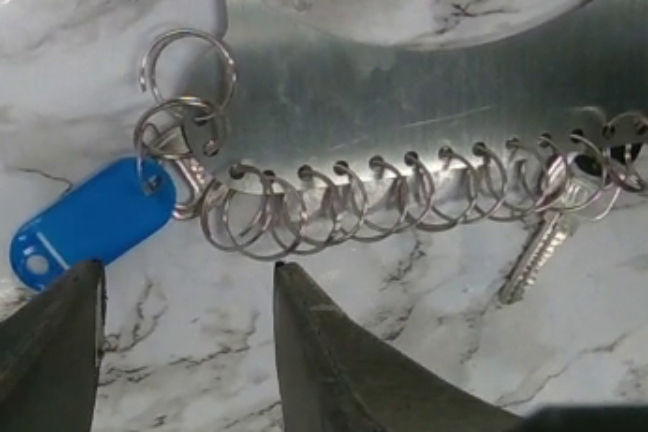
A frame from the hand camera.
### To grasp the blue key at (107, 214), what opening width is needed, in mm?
21 mm

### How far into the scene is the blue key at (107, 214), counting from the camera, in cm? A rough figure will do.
19 cm

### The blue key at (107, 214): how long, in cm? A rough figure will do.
5 cm

